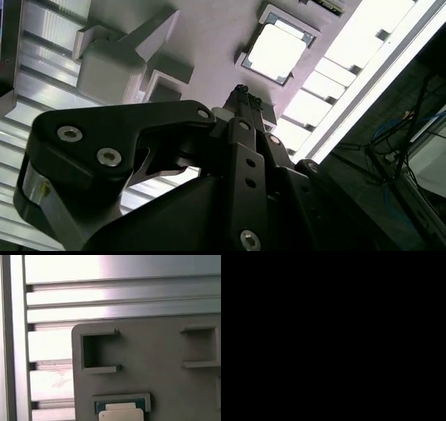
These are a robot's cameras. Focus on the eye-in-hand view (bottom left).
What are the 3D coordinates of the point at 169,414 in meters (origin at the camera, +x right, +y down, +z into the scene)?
(0.059, 0.076, 0.283)

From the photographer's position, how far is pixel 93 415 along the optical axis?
28.7 centimetres

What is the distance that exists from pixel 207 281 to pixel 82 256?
13.3 cm

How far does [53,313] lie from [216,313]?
168 millimetres

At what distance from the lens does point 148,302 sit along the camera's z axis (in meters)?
0.297

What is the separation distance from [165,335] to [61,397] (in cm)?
12.3

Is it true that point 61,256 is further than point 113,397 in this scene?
Yes

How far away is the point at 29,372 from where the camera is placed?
31.0cm

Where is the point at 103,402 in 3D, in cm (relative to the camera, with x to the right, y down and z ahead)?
(-0.6, 6.1, 28.0)

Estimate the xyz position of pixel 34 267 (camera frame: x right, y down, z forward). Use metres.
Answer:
(-0.077, -0.073, 0.312)

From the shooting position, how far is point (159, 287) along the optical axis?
296 mm

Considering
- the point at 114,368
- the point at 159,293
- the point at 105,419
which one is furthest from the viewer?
the point at 159,293

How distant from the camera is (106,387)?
11.48 inches

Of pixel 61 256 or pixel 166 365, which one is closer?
pixel 166 365

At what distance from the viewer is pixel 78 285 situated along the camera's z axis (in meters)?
0.307

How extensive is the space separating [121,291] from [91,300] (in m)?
0.032

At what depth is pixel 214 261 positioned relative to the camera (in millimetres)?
290

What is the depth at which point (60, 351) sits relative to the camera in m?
0.305

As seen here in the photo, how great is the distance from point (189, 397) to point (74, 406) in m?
0.116

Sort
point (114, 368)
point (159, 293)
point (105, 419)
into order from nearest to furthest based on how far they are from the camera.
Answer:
point (114, 368) → point (105, 419) → point (159, 293)

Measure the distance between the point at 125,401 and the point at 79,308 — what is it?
0.105 metres

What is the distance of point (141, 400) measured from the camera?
0.275 m
